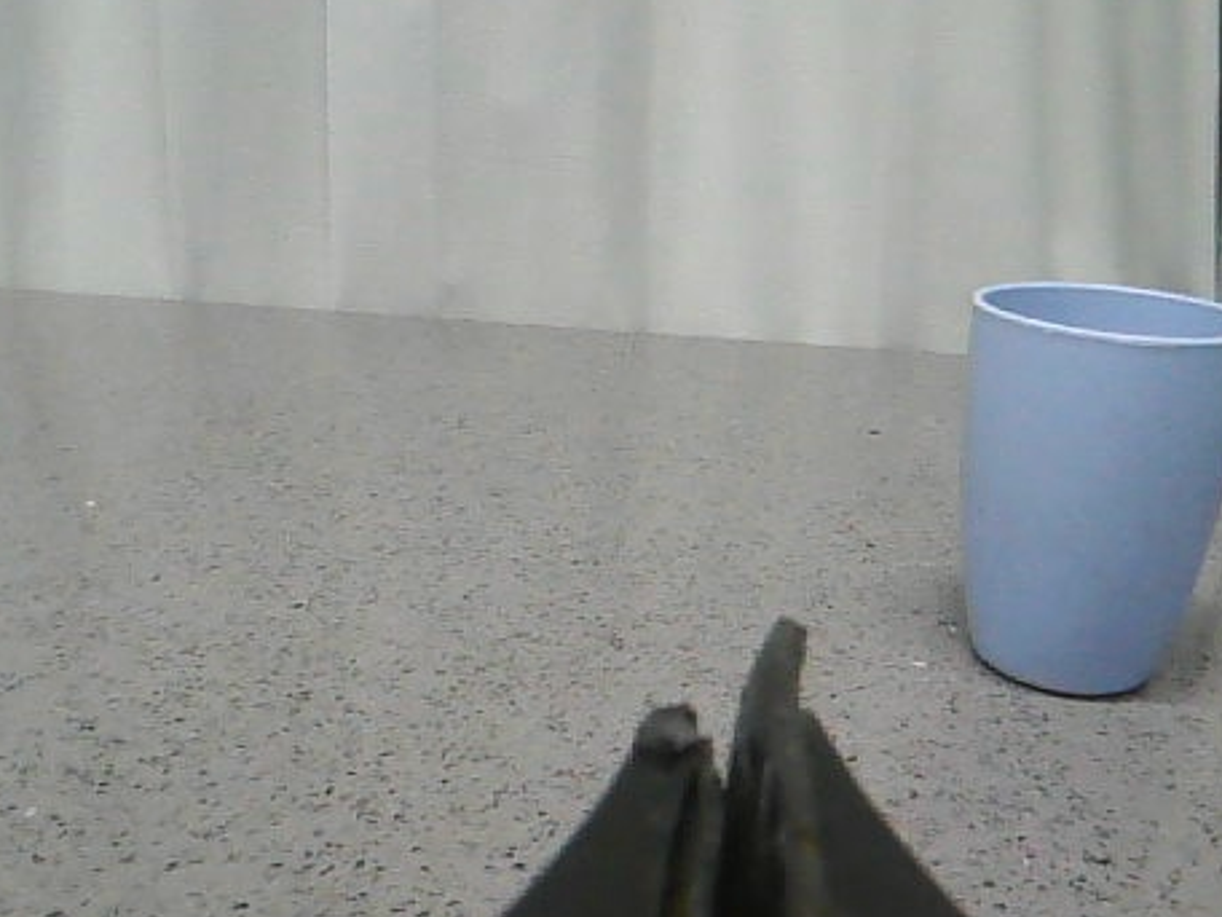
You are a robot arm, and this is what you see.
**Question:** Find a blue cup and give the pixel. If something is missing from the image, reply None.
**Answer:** 1105,483

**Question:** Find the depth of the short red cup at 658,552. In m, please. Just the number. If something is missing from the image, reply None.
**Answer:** None

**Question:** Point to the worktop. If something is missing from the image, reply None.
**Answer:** 288,620

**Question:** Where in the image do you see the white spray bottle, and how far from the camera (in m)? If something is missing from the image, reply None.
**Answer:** None

